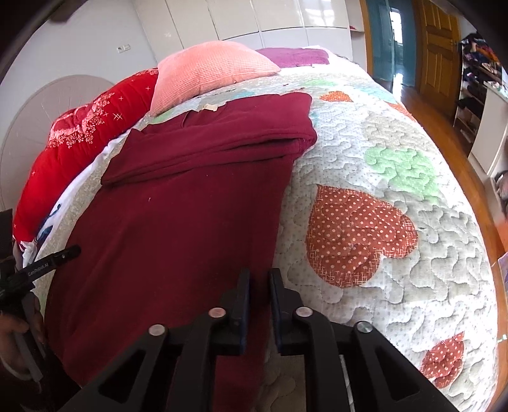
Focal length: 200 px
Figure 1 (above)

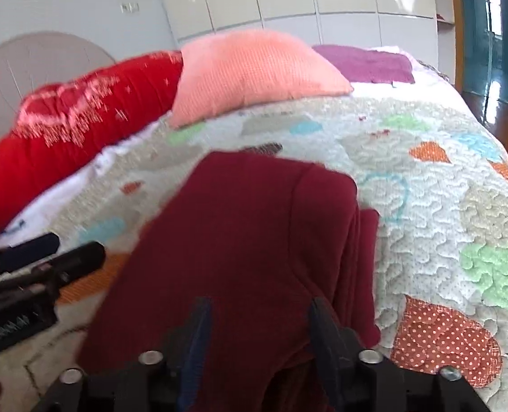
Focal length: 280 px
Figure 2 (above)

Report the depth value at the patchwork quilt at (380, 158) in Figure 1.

175 mm

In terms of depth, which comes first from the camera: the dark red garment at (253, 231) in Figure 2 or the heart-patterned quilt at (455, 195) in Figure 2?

The dark red garment

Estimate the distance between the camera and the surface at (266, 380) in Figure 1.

97 mm

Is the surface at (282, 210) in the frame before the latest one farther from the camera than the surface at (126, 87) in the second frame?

No

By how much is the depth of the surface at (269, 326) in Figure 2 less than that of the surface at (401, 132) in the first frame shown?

58 mm

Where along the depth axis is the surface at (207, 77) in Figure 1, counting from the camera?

445 mm

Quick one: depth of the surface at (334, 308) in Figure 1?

112 mm

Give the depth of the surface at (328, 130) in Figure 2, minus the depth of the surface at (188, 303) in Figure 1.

311 mm

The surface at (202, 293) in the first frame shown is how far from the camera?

133 mm

